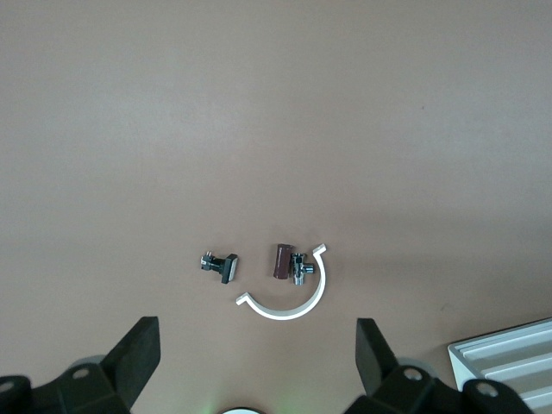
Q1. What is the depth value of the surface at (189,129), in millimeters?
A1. 605 millimeters.

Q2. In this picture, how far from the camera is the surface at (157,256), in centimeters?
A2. 64.2 centimeters.

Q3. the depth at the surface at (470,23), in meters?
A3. 0.574 meters.

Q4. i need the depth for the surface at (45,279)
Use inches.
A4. 25.6 inches.

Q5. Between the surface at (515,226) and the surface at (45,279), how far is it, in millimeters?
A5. 914 millimeters.

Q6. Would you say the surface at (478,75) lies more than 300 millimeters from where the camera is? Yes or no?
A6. Yes.

